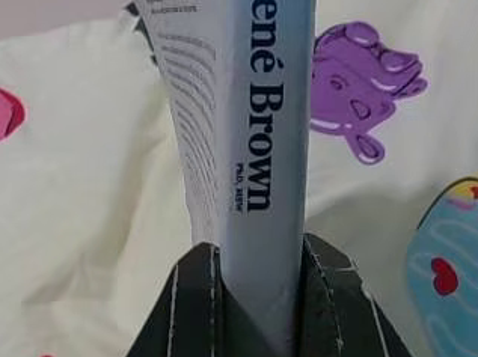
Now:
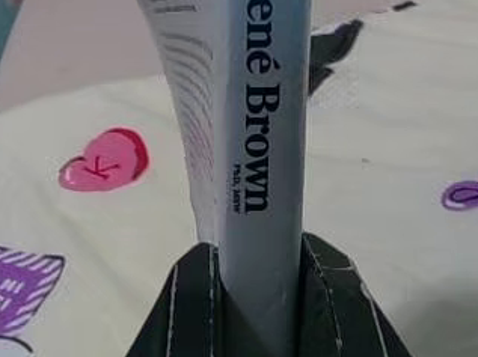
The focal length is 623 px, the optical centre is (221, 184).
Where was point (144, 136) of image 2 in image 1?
[18, 93]
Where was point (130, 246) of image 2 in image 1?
[3, 199]
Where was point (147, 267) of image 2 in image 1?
[19, 217]
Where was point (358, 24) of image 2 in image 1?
out of view
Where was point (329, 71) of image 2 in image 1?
hidden
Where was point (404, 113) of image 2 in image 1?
hidden
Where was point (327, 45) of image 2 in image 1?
out of view
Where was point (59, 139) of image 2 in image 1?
out of view
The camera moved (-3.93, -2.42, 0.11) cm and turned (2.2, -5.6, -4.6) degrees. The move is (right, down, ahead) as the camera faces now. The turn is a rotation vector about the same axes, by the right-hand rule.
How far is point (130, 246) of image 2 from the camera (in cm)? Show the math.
Same point in image 1: (3, 199)
Lens distortion: small
Corrected for the turn = (3, 199) rotated by (-2.2, 5.6, 4.6) degrees = (68, 208)
Disparity in x = 68 − 130 = -62 px
Pixels from centre = 68 − 221 = -153 px
Depth = (focal length × move right − pixels from centre × move ahead) ÷ disparity = (623 × (-3.93) − (-153) × 0.11) ÷ (-62) = (-2448.39 − (-16.83)) ÷ (-62) = -2431.56 ÷ (-62) = 39.2 cm
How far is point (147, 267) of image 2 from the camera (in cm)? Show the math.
Same point in image 1: (19, 217)
Lens distortion: small
Corrected for the turn = (19, 217) rotated by (-2.2, 5.6, 4.6) degrees = (81, 226)
Disparity in x = 81 − 147 = -66 px
Pixels from centre = 81 − 221 = -140 px
Depth = (focal length × move right − pixels from centre × move ahead) ÷ disparity = (623 × (-3.93) − (-140) × 0.11) ÷ (-66) = (-2448.39 − (-15.4)) ÷ (-66) = -2432.99 ÷ (-66) = 36.9 cm
